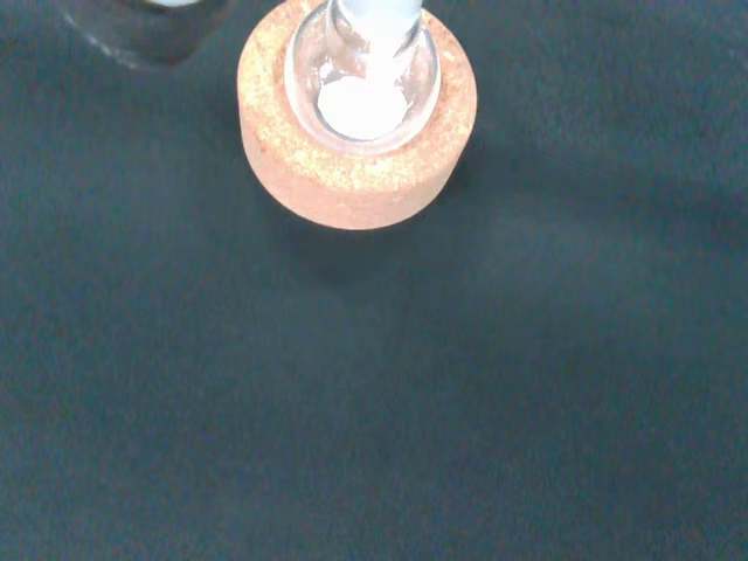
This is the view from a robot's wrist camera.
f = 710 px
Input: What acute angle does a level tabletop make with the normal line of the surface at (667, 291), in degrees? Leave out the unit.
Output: 90
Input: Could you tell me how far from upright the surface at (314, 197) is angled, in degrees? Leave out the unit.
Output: 3
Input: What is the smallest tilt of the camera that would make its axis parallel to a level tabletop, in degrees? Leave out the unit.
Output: 69
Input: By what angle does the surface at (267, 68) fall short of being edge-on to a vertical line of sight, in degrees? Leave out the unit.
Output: 80
